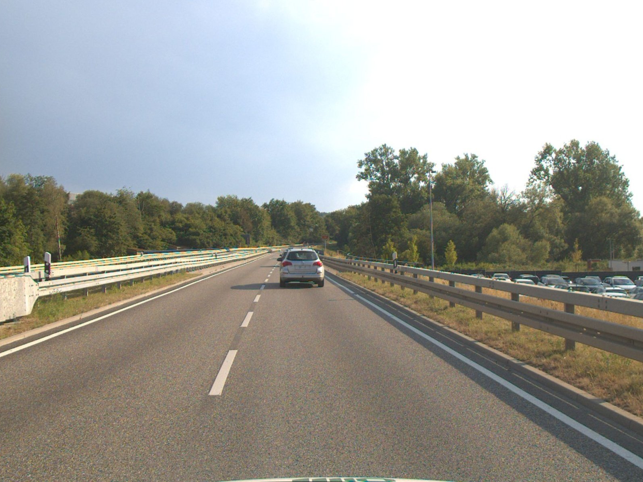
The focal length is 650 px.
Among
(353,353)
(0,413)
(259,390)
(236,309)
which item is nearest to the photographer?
(0,413)

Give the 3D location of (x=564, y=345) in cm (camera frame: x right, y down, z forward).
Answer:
(334, 137, 899)

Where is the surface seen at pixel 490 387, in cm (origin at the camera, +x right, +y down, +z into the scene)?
(197, 162, 757)

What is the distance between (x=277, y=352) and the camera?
32.9 feet

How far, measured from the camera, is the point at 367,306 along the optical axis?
1917cm

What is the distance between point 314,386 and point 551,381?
8.80ft

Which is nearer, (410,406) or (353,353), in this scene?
(410,406)

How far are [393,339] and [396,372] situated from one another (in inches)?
133

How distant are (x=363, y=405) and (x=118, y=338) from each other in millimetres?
6287

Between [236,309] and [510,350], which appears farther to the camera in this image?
[236,309]

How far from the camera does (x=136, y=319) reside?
15093 mm

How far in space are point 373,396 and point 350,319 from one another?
27.6ft

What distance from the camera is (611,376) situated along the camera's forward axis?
23.7 feet

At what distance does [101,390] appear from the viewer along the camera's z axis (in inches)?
277

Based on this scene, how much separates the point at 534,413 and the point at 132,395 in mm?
4093

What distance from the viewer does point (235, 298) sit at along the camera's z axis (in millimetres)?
22467

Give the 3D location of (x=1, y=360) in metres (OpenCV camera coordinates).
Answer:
(-4.42, 1.58, 8.88)

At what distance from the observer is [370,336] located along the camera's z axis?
12.0 m

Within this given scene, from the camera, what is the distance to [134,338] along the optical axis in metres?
11.5

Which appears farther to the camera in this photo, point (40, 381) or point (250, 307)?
point (250, 307)

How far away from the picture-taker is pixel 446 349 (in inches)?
412

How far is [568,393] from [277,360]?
12.9 ft

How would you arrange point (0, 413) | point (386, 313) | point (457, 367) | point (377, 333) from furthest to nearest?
point (386, 313) > point (377, 333) > point (457, 367) > point (0, 413)
